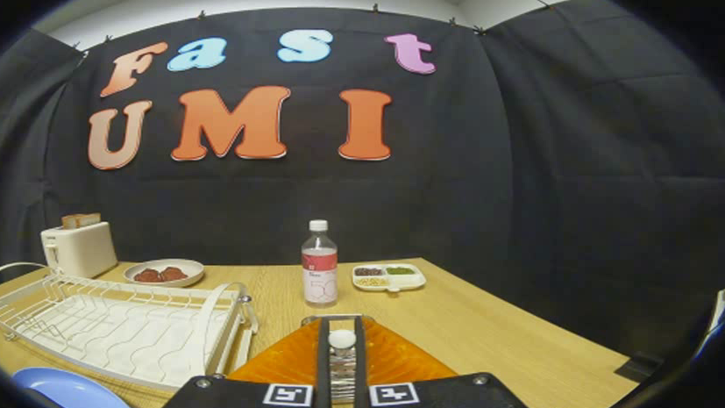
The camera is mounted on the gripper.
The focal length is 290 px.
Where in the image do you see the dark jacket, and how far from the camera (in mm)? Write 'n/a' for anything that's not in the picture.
n/a

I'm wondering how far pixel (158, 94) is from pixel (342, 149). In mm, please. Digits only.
624

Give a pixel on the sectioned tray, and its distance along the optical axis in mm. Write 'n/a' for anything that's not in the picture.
(388, 276), 614 millimetres

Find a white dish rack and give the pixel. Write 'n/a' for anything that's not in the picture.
(115, 325)

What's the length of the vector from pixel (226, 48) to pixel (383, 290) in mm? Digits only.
914

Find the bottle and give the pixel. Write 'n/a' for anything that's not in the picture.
(320, 263)

